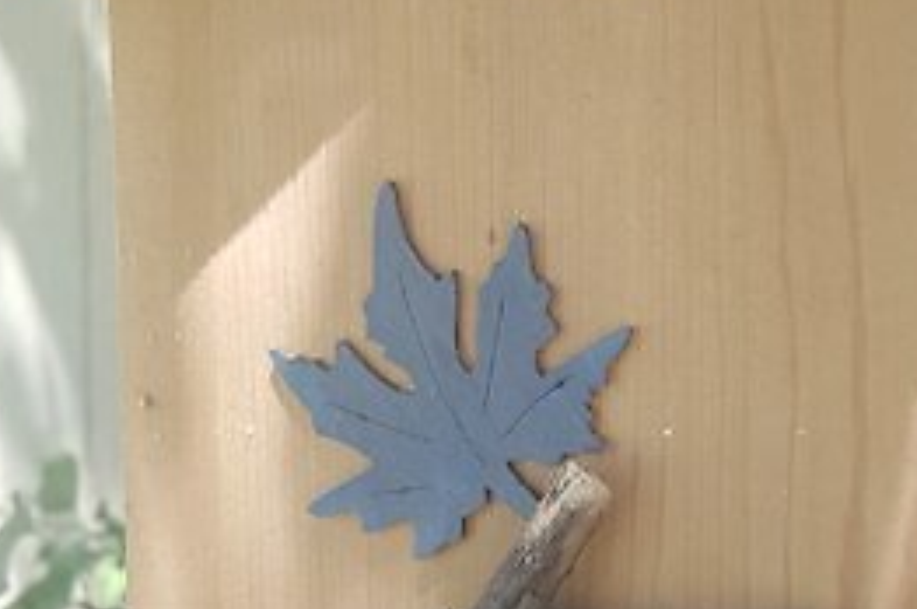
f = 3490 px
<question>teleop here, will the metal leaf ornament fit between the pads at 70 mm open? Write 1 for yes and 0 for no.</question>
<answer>1</answer>
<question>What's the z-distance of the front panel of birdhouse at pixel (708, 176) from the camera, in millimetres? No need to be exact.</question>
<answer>509 mm.</answer>
